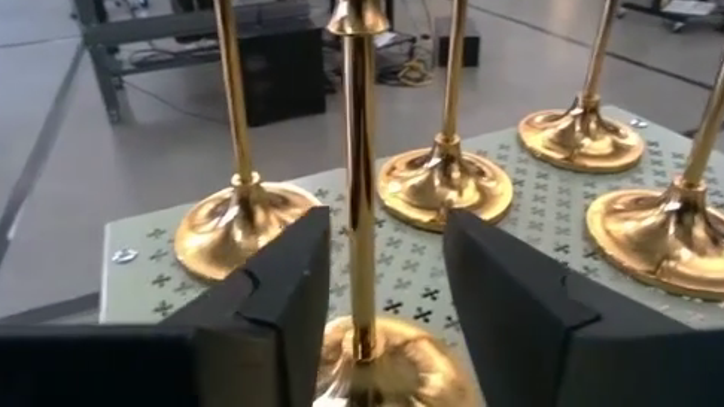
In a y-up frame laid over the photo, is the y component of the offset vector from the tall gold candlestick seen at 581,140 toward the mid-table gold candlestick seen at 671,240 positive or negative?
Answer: negative
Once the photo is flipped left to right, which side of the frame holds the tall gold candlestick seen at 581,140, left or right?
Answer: left
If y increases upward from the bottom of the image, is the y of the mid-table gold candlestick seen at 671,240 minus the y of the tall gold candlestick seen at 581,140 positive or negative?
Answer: negative
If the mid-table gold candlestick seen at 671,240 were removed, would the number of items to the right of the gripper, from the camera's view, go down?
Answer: yes
